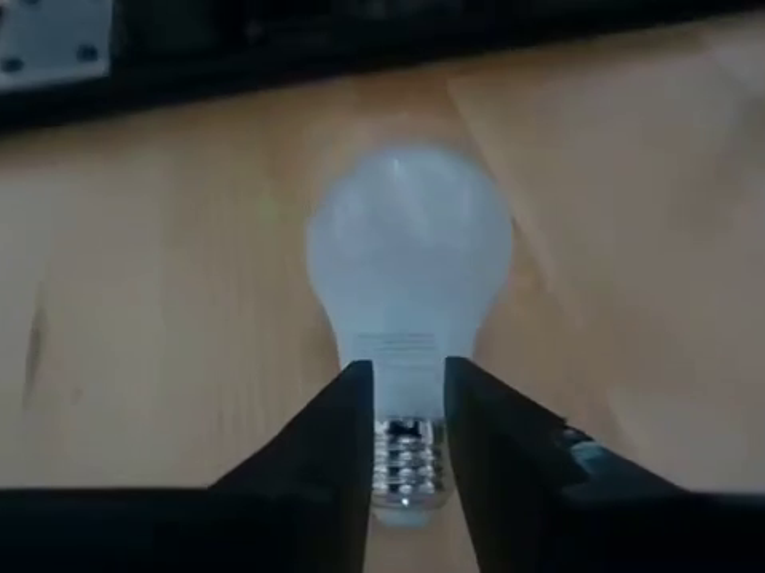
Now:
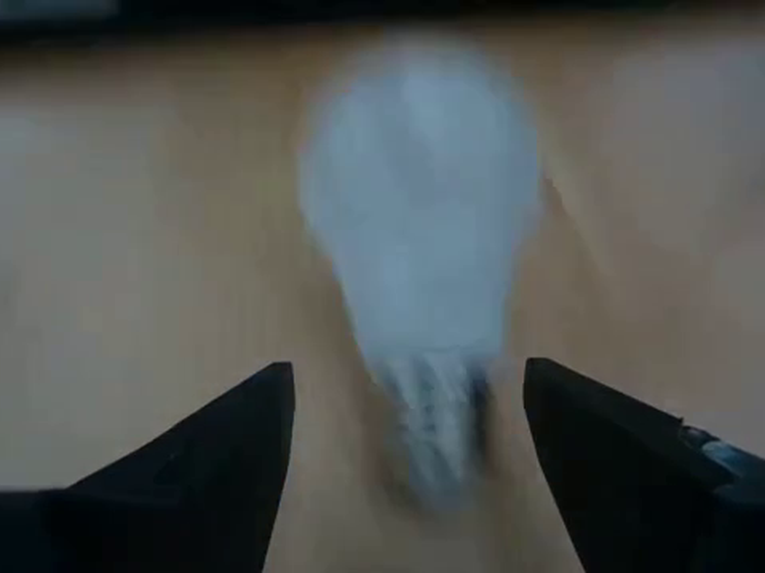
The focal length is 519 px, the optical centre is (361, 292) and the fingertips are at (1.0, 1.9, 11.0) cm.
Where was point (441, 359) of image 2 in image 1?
[417, 377]
